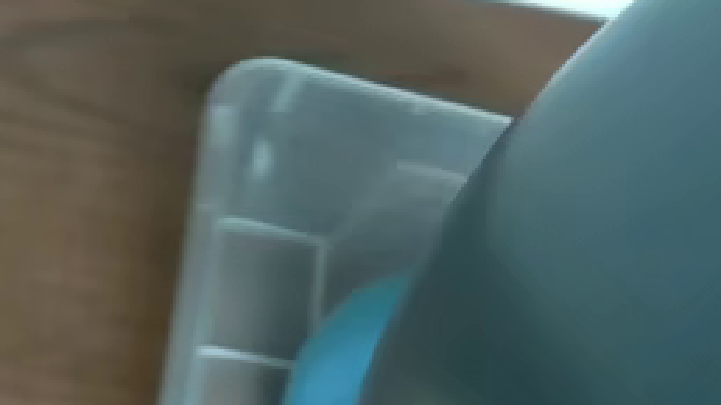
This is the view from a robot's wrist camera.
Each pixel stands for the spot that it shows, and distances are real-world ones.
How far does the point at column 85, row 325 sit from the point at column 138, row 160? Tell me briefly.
That's roughly 9.7 cm.
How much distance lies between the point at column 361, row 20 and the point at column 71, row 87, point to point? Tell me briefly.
Around 19.1 cm, point to point.
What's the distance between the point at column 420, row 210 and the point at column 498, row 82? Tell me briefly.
Roughly 17.3 cm.
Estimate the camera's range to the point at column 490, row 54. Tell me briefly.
The depth is 61.1 cm.
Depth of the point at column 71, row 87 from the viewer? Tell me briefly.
Looks like 49.1 cm.
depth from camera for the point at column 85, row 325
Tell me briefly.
I'd estimate 44.0 cm.
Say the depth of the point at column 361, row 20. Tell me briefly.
I'd say 58.2 cm.
